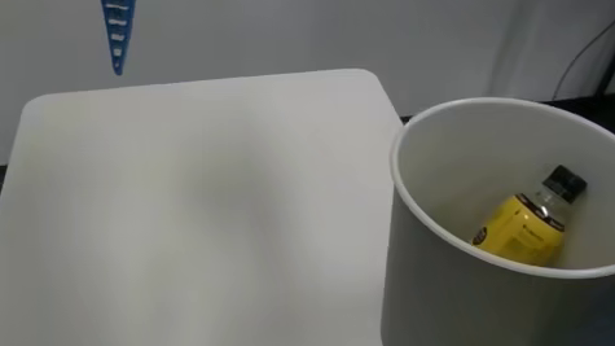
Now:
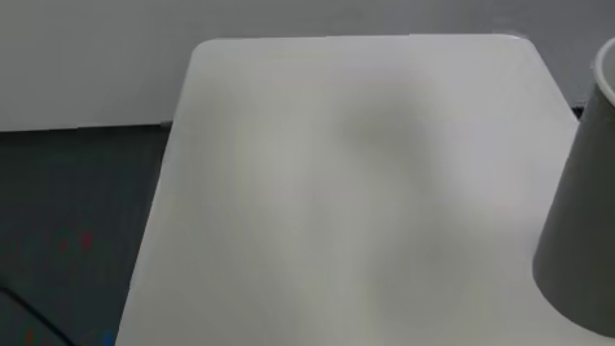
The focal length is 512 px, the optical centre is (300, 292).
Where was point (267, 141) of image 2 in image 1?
[104, 214]
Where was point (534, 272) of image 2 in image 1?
[382, 339]
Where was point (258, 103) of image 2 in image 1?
[94, 167]
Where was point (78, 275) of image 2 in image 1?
out of view
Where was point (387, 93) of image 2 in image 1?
[234, 145]
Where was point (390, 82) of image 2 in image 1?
[236, 132]
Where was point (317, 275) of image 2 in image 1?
out of view
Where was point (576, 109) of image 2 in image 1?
hidden
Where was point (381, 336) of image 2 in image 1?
out of view
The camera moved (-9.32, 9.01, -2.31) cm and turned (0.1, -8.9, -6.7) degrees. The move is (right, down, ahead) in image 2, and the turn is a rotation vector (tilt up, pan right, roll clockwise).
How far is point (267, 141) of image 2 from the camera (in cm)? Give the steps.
In image 1: (104, 214)
Lens distortion: small
Without the rotation = (104, 214) rotated by (-0.1, 8.9, 6.7) degrees = (200, 201)
Shift in x = 200 − 267 = -67 px
Pixels from centre = 200 − 300 = -100 px
Depth = (focal length × move right − pixels from centre × move ahead) ÷ shift = (512 × (-9.32) − (-100) × (-2.31)) ÷ (-67) = (-4771.84 − 231) ÷ (-67) = -5002.84 ÷ (-67) = 74.7 cm
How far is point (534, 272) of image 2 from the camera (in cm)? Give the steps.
In image 1: (382, 339)
Lens distortion: small
Without the rotation = (382, 339) rotated by (-0.1, 8.9, 6.7) degrees = (460, 356)
Shift in y = 356 − 272 = 84 px
Pixels from centre = 356 − 292 = 64 px
Depth = (focal length × move down − pixels from centre × move ahead) ÷ shift = (512 × 9.01 − 64 × (-2.31)) ÷ 84 = (4613.12 − (-147.84)) ÷ 84 = 4760.96 ÷ 84 = 56.7 cm
